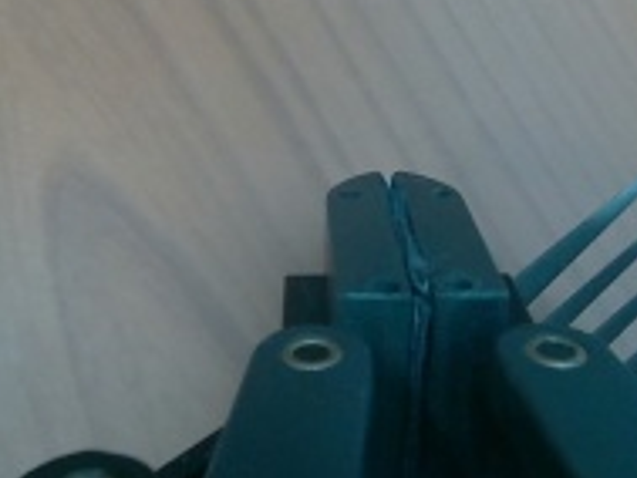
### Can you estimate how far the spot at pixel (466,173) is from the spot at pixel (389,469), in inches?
2 inches

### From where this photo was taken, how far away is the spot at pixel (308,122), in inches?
5 inches

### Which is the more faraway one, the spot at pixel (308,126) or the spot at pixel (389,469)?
the spot at pixel (308,126)

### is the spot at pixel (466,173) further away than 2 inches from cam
yes

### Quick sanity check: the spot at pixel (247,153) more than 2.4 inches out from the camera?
yes

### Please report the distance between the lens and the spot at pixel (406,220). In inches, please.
4 inches

